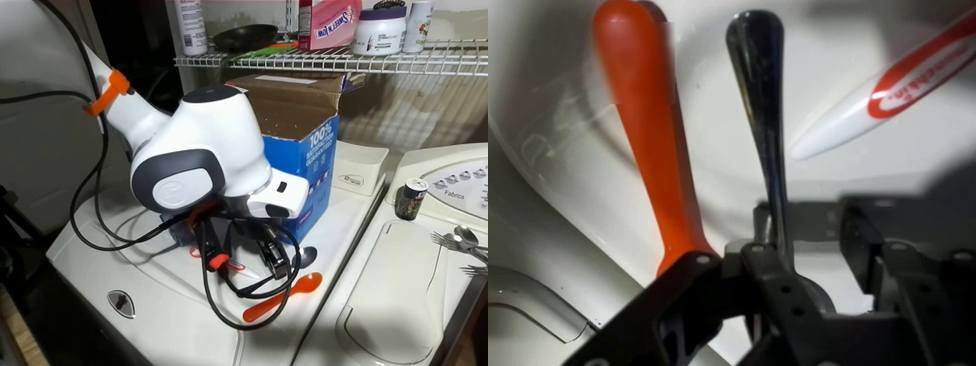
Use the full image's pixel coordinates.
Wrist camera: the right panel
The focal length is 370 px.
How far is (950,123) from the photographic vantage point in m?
0.144

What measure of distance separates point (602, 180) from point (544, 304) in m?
0.081

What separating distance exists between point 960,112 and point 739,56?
88 mm

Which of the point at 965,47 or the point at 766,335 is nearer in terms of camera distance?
the point at 766,335

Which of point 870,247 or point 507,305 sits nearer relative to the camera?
point 870,247

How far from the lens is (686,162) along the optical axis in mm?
161

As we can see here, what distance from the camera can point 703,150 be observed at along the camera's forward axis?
15.9 centimetres

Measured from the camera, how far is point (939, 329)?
0.261ft

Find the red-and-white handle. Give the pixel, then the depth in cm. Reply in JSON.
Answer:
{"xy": [921, 83], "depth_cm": 12.4}

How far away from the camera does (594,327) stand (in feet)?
0.700

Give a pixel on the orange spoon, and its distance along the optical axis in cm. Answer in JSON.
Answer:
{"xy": [649, 128], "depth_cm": 14.7}

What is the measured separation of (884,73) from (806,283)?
109 millimetres

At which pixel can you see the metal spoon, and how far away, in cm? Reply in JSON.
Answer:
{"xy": [761, 82], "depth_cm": 13.6}

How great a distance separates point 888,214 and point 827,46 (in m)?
0.082

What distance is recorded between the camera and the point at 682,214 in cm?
17.1

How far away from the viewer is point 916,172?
15.6cm

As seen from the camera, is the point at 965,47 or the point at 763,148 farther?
the point at 763,148

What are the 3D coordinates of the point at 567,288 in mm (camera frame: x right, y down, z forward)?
(-88, 57, 202)

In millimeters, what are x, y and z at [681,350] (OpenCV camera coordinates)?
(-14, 46, 103)

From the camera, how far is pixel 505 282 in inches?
7.67
